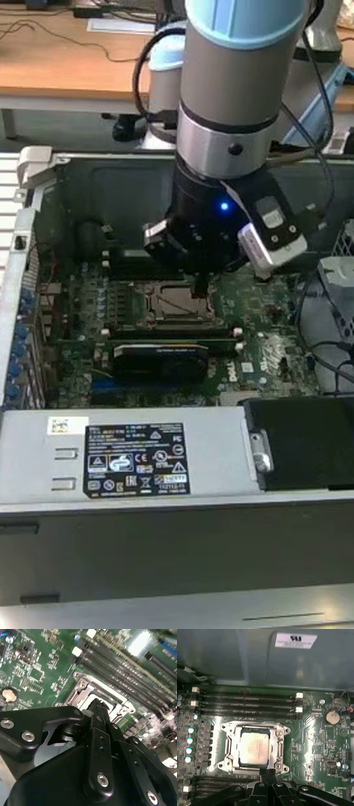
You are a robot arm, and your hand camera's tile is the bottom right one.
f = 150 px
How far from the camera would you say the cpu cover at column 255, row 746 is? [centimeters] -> Maybe 20.4 cm.
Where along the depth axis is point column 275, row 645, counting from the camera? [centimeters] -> About 12.3 cm from the camera.
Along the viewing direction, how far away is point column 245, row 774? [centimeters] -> The depth is 20.6 cm.
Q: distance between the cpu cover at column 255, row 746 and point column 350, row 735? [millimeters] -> approx 155 mm
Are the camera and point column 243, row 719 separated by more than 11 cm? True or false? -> True
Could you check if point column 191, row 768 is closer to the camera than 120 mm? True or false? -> False
